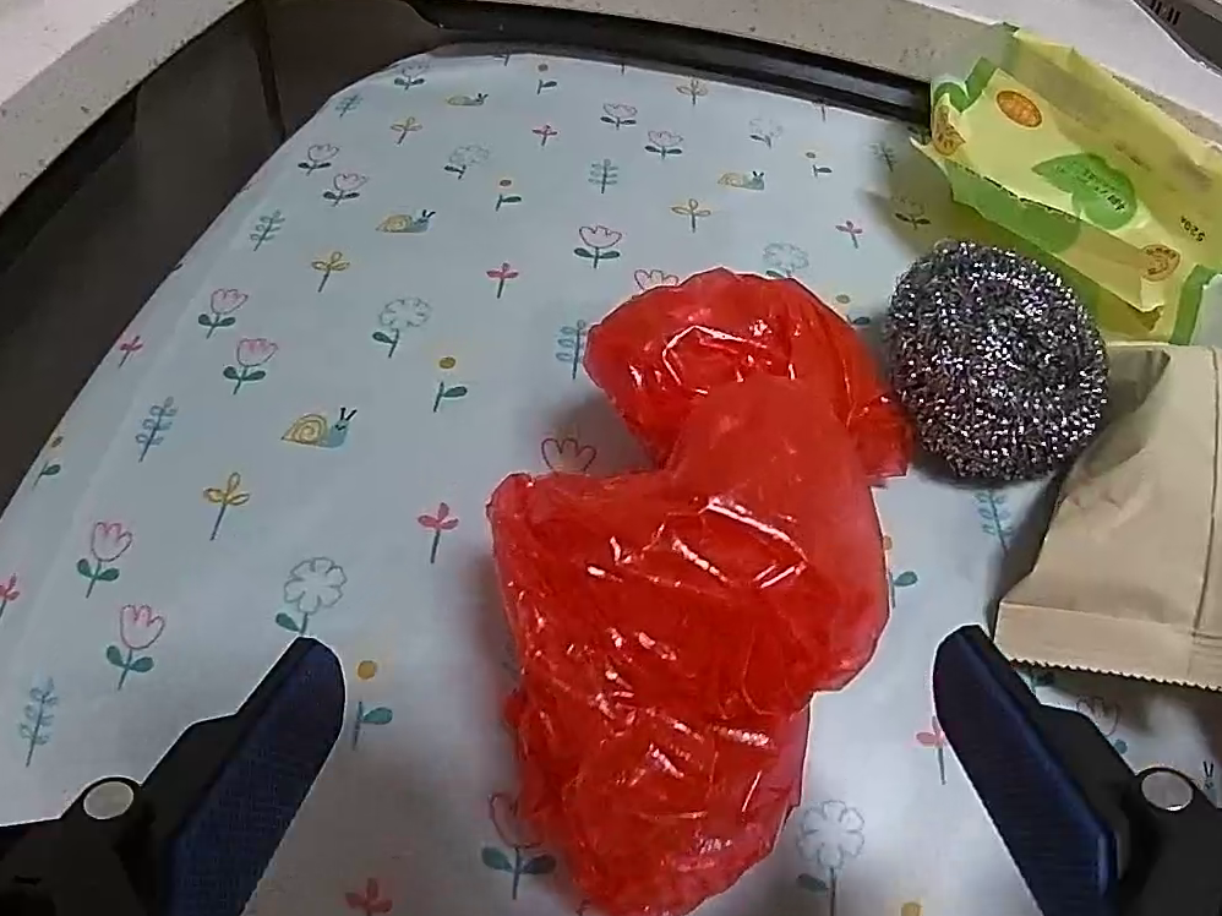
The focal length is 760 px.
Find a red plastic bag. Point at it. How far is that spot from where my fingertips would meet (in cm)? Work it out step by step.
Where the fingertips would meet: at (631, 616), depth ≈ 13.1 cm
Red plastic bag: at (680, 605), depth ≈ 11.0 cm
Ahead = object depth − fingertip depth = 11.0 − 13.1 = -2.1 cm
Right of the fingertips ≈ 0.7 cm
Down from the fingertips ≈ -0.7 cm
Straight-line distance = √(ahead² + right² + down²) = √((-2.1)² + 0.7² + (-0.7)²) = 2.3 cm
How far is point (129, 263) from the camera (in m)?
0.294
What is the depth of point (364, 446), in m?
0.202
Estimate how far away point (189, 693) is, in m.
0.152
